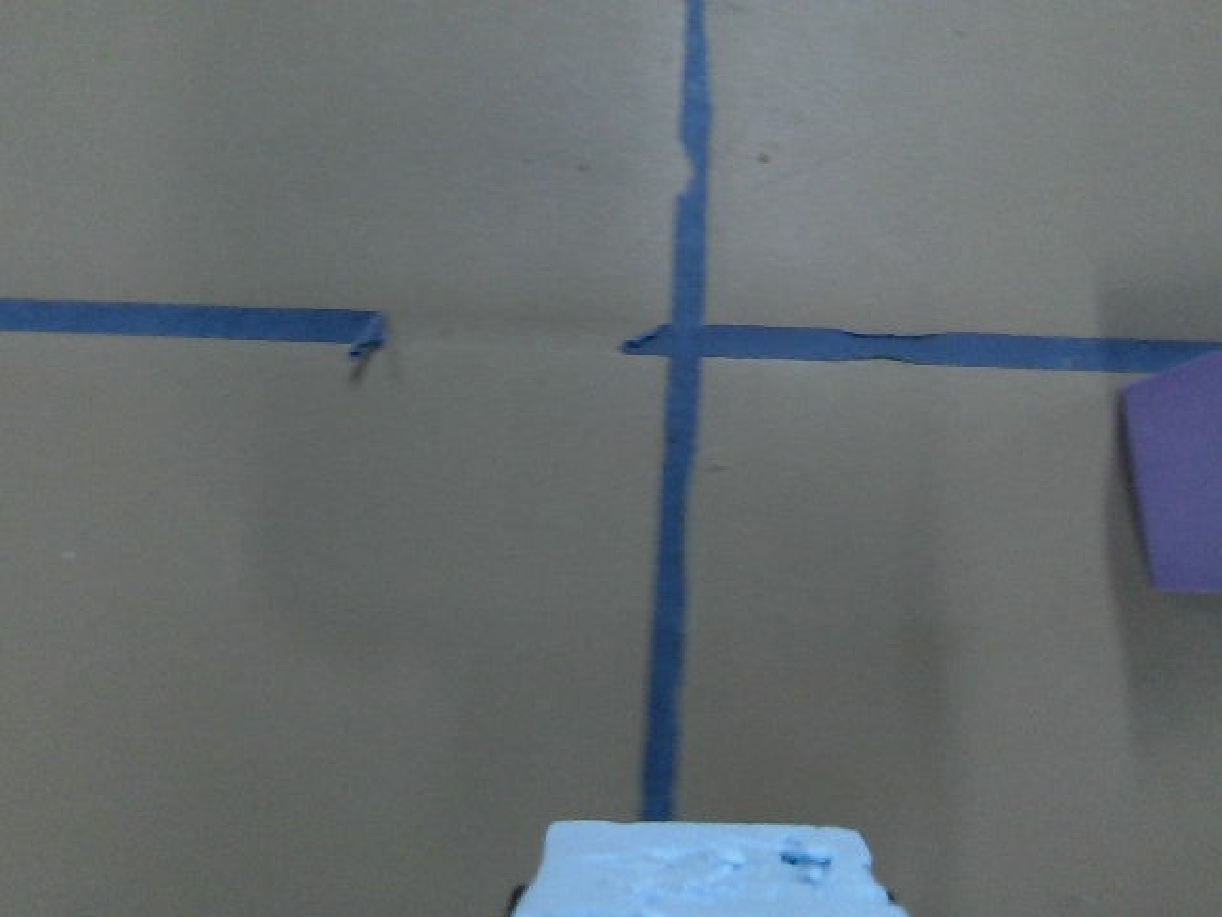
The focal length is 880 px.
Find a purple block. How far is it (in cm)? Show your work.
Position in the image: (1173, 409)
Endpoints: (1172, 369), (1172, 591)
Size in pixels = 591 - 369 = 222 px
Physical size ≈ 6.1 cm
Depth = focal length · physical size / size in pixels = 880 · 6.1 / 222 = 24.2 cm
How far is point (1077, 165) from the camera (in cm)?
26.8
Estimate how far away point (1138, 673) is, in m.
0.25
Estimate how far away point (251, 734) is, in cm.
24.6
